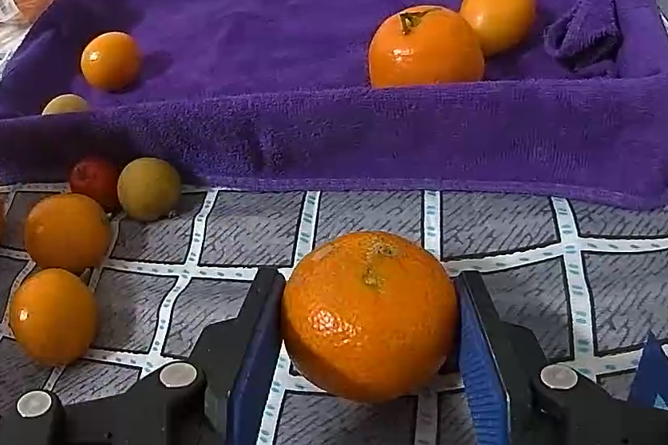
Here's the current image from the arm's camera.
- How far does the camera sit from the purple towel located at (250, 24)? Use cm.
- 26.7 centimeters
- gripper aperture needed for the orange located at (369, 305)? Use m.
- 0.039 meters
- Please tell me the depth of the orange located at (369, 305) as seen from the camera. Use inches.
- 3.9 inches
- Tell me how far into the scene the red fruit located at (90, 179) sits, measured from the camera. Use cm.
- 17.7 centimeters
